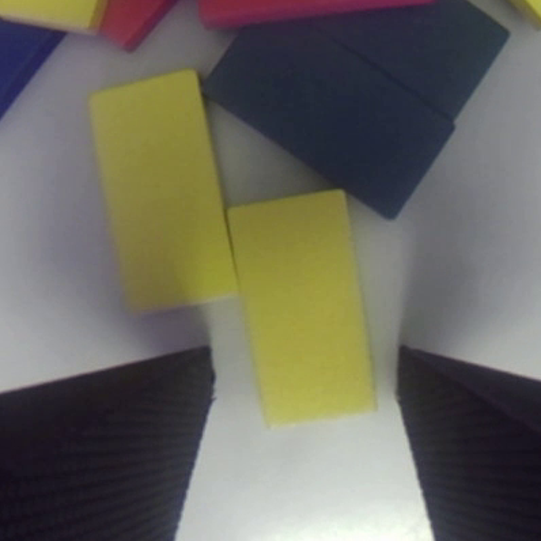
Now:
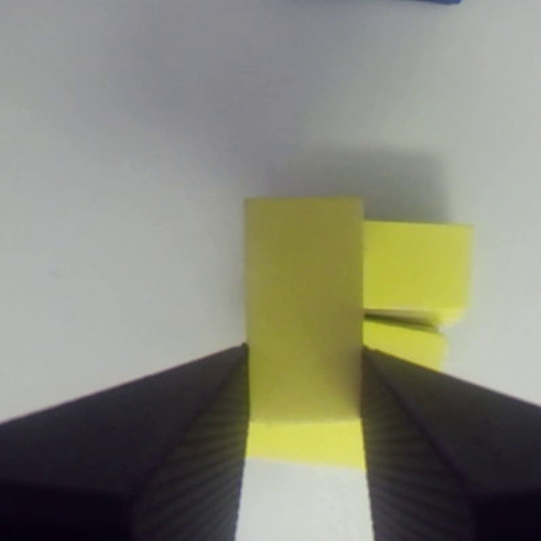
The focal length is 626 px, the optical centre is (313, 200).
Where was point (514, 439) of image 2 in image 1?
on the gripper
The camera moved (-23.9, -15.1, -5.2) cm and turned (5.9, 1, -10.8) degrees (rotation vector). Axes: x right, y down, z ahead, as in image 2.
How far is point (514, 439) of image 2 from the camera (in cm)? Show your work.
In image 1: it moves with the camera, so can't triangulate
Depth ≈ 7.0 cm
